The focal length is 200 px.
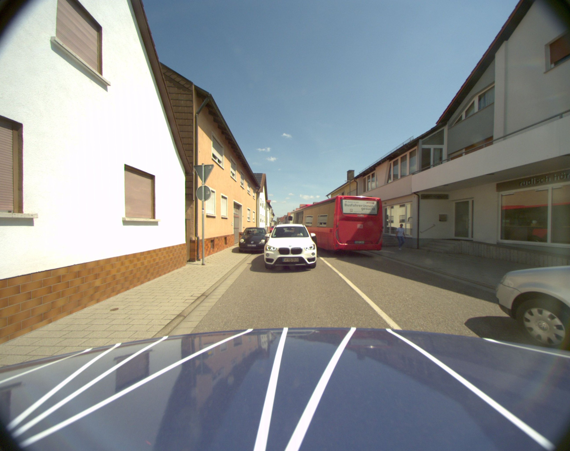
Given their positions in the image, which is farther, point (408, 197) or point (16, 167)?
point (408, 197)

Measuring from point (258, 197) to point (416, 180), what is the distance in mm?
23748

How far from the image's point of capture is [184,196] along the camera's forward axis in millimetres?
7949

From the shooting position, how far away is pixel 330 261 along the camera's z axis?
363 inches

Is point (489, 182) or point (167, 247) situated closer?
point (167, 247)

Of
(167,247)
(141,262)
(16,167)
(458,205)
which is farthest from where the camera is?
(458,205)

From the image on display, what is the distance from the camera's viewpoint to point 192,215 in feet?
26.6

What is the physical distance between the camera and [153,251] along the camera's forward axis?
5501 mm

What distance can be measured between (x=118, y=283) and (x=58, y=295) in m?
1.15

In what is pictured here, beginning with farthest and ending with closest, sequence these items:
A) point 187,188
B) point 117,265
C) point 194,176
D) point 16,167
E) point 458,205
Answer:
point 458,205 → point 187,188 → point 194,176 → point 117,265 → point 16,167

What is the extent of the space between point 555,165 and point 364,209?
573cm

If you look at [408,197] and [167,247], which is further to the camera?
[408,197]

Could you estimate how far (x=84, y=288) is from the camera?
11.7ft

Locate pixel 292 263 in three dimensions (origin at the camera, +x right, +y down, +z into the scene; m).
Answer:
(0.20, 1.15, 6.51)

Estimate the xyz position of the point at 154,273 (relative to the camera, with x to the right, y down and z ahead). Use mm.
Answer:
(-3636, 1274, 5535)

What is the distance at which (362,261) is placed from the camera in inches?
374

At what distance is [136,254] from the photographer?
4.88 metres

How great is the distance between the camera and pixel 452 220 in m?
12.3

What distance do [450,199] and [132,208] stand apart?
615 inches

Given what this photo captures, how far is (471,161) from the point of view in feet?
27.7

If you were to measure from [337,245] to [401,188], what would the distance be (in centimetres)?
780

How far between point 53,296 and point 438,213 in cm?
1599

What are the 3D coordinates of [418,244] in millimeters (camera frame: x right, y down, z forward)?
(8117, 1050, 12240)
